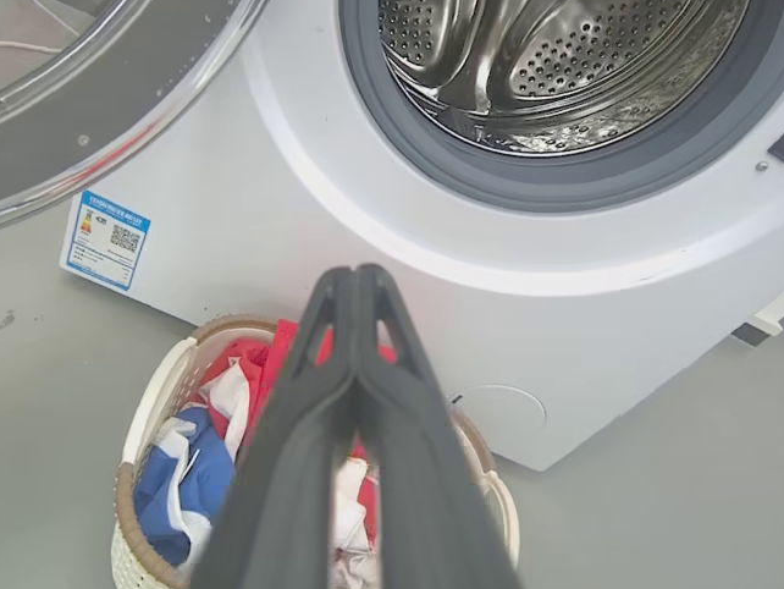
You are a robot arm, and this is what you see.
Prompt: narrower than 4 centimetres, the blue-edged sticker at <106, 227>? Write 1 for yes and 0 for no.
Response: 0

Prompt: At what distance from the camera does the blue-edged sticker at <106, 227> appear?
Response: around 583 millimetres

